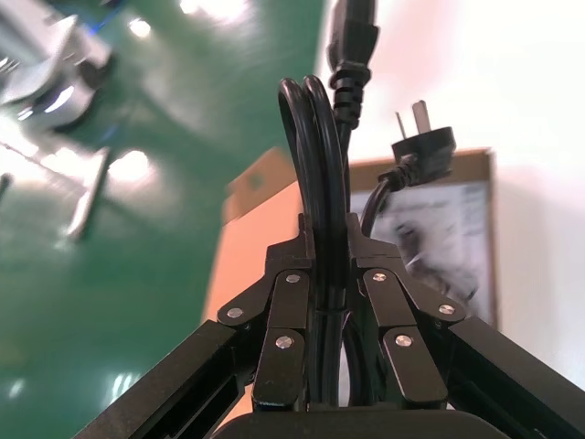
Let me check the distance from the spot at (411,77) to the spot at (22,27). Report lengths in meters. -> Approx. 2.31 m.
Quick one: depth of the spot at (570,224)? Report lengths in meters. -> Approx. 0.33 m.
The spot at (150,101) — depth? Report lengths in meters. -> Approx. 2.08 m.
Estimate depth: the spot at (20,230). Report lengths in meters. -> Approx. 2.06 m.
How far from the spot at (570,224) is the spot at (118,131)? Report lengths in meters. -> Approx. 2.13 m.
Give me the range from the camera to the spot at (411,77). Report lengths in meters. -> Approx. 0.47 m.
